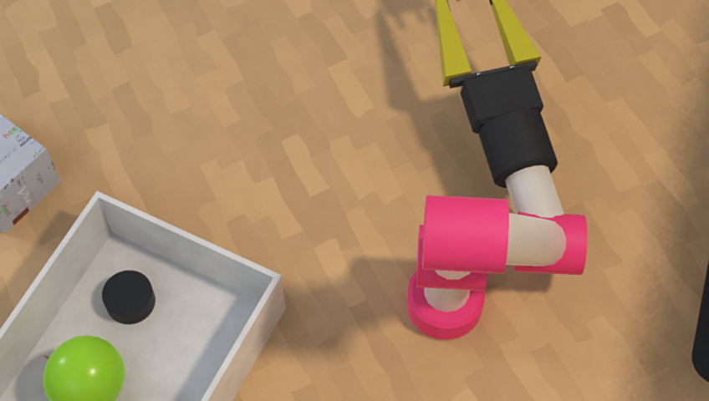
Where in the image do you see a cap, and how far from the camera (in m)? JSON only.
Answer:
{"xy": [129, 296], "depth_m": 1.126}

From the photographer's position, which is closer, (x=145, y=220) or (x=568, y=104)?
(x=145, y=220)

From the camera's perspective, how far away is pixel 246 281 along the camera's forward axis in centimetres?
112.0

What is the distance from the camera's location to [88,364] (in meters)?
1.038

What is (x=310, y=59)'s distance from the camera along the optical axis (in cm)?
129.1

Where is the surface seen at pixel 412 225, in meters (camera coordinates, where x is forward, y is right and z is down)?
(1.190, 0.059, 0.025)

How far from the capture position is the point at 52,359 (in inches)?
41.29

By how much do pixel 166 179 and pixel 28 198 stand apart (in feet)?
0.458

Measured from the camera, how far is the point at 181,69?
4.216 feet

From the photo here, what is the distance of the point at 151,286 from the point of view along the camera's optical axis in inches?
44.66

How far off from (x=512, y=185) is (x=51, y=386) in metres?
0.457

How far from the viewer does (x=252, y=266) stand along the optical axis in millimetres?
1085

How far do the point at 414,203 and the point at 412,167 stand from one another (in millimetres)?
43

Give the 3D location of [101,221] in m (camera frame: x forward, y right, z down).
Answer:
(1.150, -0.247, 0.021)

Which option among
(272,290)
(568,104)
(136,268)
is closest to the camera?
(272,290)

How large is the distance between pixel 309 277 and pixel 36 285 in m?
0.261

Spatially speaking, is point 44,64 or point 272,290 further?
point 44,64

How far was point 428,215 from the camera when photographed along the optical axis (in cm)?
86.2
